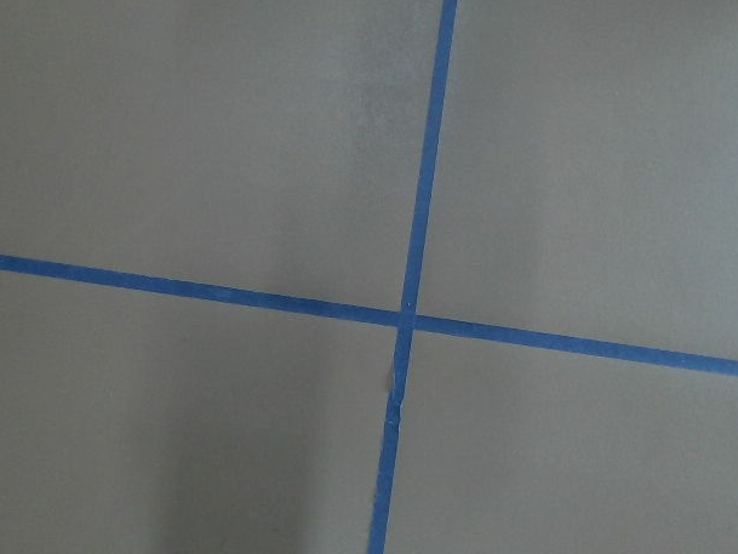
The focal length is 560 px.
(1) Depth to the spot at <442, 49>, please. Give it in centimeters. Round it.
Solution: 40 cm
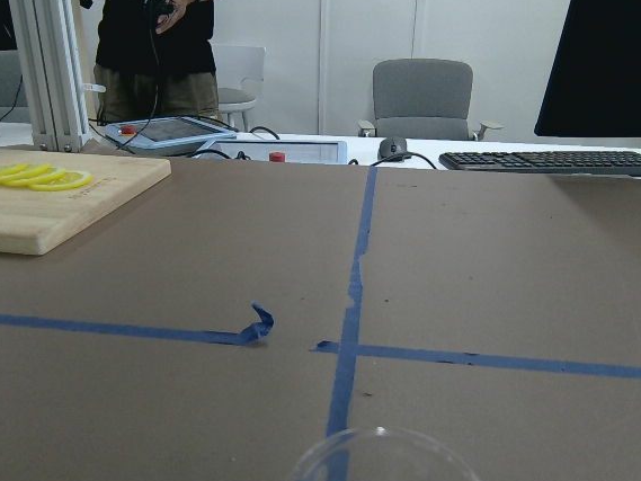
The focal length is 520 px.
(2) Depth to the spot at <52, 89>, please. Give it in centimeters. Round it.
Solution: 63 cm
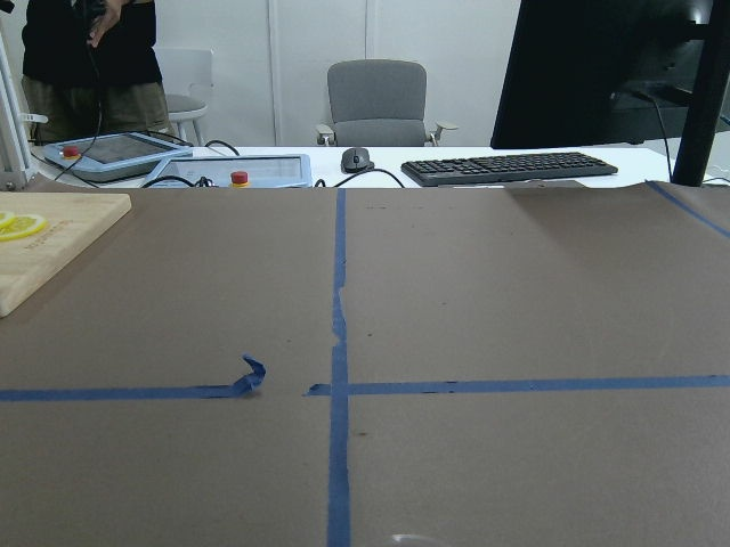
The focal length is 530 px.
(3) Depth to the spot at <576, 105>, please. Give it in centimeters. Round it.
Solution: 73 cm
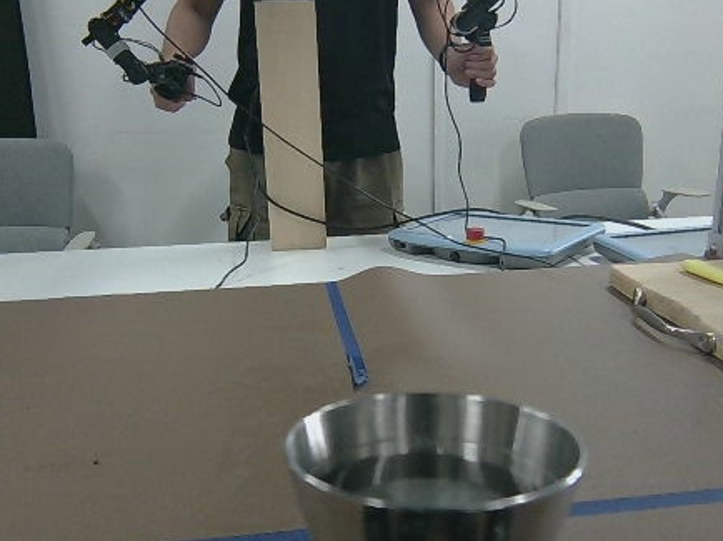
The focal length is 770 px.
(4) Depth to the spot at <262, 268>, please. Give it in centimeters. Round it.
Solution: 120 cm
